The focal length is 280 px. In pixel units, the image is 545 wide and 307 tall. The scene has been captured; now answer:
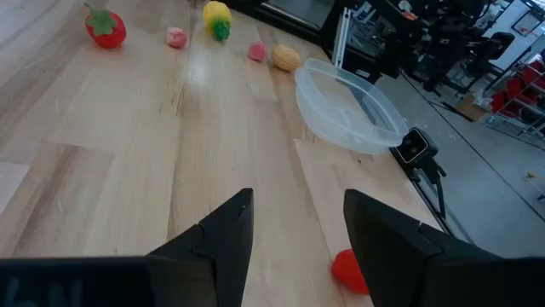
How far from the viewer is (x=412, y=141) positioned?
425mm

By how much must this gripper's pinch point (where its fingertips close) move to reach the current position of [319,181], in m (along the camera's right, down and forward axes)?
(0.042, 0.010, 0.209)

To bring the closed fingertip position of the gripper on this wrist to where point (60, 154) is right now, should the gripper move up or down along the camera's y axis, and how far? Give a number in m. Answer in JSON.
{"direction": "up", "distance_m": 0.020}

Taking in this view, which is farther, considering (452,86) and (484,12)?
(452,86)

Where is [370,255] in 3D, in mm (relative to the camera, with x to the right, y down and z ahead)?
(29, 30, 84)

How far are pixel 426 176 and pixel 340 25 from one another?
1.546 feet

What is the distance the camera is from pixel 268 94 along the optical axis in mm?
415

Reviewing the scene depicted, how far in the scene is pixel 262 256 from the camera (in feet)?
0.716

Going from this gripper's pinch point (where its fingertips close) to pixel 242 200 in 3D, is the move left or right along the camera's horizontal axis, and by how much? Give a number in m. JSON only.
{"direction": "left", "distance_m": 0.021}

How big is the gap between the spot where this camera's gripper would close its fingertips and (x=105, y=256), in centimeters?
13.8

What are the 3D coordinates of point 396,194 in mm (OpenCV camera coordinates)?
(165, 51, 373)

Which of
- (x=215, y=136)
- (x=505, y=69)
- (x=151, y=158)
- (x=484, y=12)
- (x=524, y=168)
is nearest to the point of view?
(x=151, y=158)

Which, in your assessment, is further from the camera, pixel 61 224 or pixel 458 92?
pixel 458 92

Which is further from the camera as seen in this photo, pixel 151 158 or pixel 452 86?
pixel 452 86

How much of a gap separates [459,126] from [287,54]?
4.036 meters

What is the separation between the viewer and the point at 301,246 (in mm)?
243

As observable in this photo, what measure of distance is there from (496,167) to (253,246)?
12.810ft

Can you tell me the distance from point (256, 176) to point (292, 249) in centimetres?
8.0

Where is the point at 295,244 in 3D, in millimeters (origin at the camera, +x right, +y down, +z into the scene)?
(18, 77, 241)

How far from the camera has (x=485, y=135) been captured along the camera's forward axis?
3.944 metres

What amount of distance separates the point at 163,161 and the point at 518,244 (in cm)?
276.2

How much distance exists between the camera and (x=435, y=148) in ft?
1.323

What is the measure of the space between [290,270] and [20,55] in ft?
1.029

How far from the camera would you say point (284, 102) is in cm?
41.8

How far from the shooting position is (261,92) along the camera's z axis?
411mm

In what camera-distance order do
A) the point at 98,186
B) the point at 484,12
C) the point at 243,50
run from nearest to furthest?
the point at 98,186 < the point at 243,50 < the point at 484,12

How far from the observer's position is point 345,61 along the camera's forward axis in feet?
2.585
